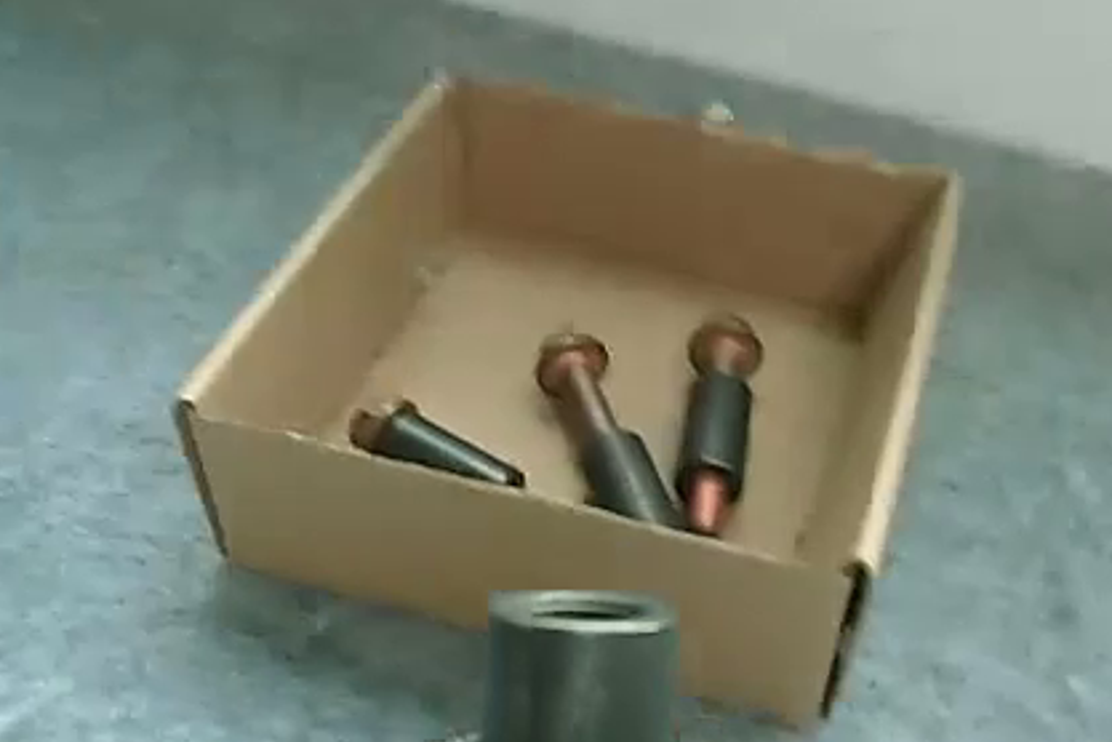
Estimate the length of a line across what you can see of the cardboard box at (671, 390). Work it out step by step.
Actual size ≈ 15.5 cm
Edges: (272, 278), (906, 457)
Size in pixels = √((906 - 272)² + (457 - 278)²) = 659 px
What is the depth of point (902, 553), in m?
0.307
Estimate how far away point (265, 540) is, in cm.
28.3
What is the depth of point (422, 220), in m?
0.353
